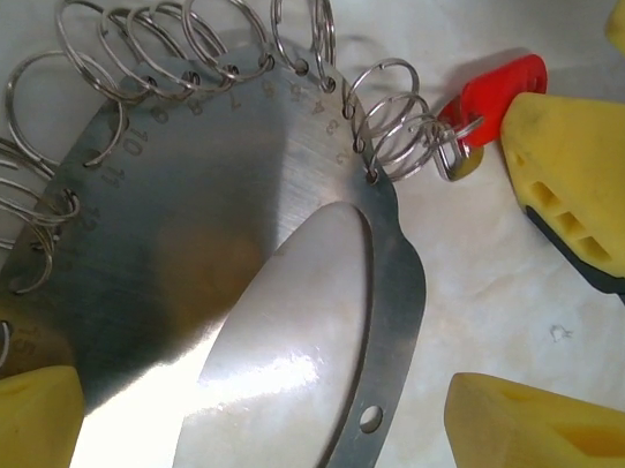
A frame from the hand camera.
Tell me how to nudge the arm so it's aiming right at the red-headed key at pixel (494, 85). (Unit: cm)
Right: 7.1 cm / up: 5.0 cm.

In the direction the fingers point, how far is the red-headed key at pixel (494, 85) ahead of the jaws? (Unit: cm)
Approximately 7.7 cm.

